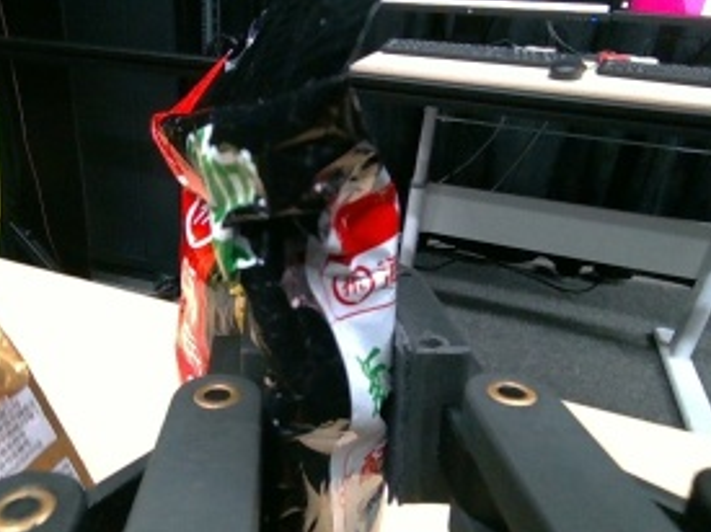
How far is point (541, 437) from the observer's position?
66mm

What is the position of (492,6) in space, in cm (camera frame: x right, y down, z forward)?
(32.4, -62.6, 140.2)

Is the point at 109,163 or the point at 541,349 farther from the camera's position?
the point at 541,349

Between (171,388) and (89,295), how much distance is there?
0.481ft

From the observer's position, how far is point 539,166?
6.167ft

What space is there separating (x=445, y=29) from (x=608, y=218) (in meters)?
0.657

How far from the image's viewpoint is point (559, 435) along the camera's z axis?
6.7 centimetres

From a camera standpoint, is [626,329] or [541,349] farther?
[626,329]

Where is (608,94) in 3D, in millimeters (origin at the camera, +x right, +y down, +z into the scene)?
(418, -288, 998)

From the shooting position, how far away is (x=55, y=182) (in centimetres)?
132.5

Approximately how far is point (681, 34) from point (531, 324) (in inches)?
32.68

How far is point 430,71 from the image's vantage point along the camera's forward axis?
1097mm

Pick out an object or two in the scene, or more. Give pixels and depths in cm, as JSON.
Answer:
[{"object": "red-and-black bag", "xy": [303, 277], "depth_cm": 6.8}]

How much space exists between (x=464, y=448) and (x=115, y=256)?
1.610 meters

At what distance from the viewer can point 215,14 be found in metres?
1.787

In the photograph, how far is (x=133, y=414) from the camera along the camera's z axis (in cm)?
34.1

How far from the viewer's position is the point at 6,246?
1.343m

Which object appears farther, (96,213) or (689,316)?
(689,316)
